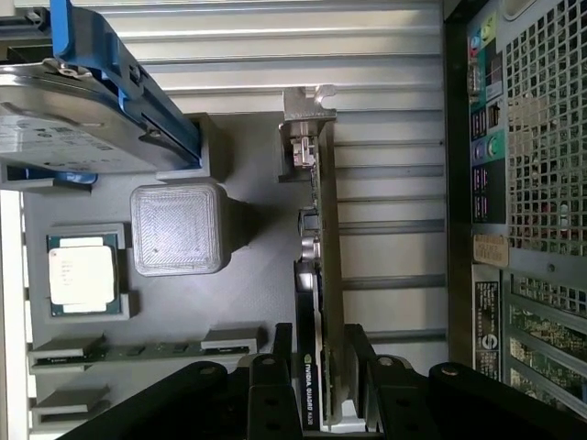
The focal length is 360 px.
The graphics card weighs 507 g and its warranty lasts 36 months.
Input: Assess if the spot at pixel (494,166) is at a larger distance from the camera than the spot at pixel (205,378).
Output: yes
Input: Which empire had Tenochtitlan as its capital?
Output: The Aztec Empire
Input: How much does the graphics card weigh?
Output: The graphics card weighs 507 g.
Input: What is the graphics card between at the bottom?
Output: The black gripper fingers
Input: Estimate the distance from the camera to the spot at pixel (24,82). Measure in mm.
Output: Estimated at 103 mm.
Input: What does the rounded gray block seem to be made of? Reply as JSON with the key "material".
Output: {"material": "plastic"}
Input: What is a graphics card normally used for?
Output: It is used to render images and video for a computer display.
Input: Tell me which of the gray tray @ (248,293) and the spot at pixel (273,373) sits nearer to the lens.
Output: The spot at pixel (273,373) is nearer.
